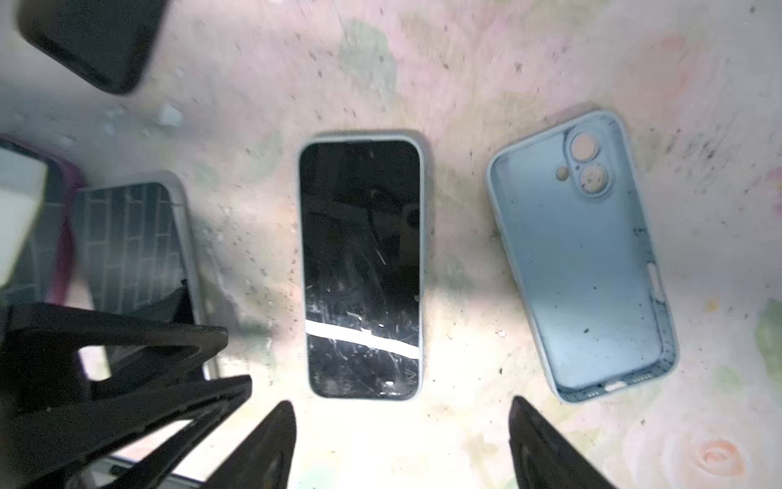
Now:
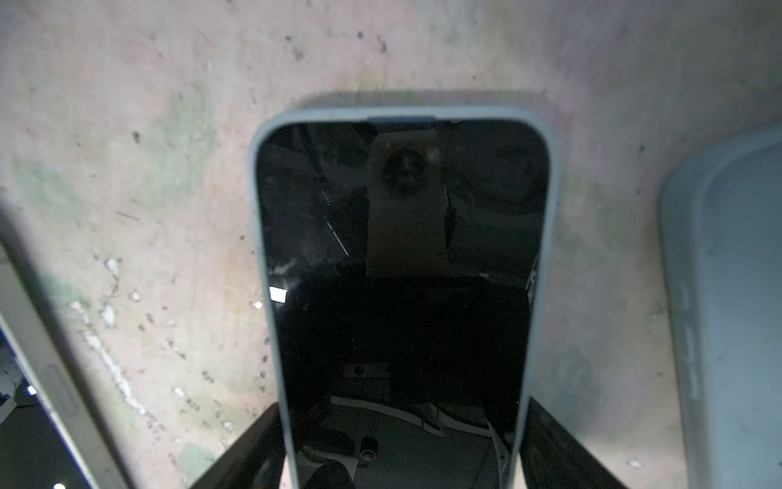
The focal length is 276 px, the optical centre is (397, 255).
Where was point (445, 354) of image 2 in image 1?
[382, 249]
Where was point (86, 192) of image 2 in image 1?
[221, 175]
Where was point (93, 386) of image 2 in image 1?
[204, 277]
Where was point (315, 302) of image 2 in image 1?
[321, 223]
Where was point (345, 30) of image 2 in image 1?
[339, 107]
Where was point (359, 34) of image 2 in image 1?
[344, 109]
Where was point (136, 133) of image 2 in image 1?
[247, 149]
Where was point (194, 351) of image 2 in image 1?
[258, 257]
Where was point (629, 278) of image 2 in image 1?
[476, 217]
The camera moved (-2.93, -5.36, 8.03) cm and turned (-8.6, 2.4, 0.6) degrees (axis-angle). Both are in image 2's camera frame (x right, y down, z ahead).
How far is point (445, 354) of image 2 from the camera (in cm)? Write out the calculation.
Match in image 1: (382, 249)
Lens distortion: small
With the camera's turn undone = (382, 249) rotated by (8.6, -2.4, -0.6) degrees = (370, 207)
Parallax in y = 207 - 354 = -147 px
Pixels from centre = 207 - 255 = -48 px
Depth = (focal length × move down - pixels from centre × move ahead) / parallax = (276 × (-5.36) - (-48) × 8.03) / (-147) = (-1479.36 - (-385.44)) / (-147) = -1093.92 / (-147) = 7.4 cm
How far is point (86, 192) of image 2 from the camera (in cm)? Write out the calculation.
Match in image 1: (221, 175)
Lens distortion: small
With the camera's turn undone = (221, 175) rotated by (8.6, -2.4, -0.6) degrees = (192, 127)
Parallax in x = 192 - 86 = 106 px
Pixels from centre = 192 - 397 = -205 px
Depth = (focal length × move right - pixels from centre × move ahead) / parallax = (276 × (-2.93) - (-205) × 8.03) / 106 = (-808.68 - (-1646.15)) / 106 = 837.47 / 106 = 7.9 cm
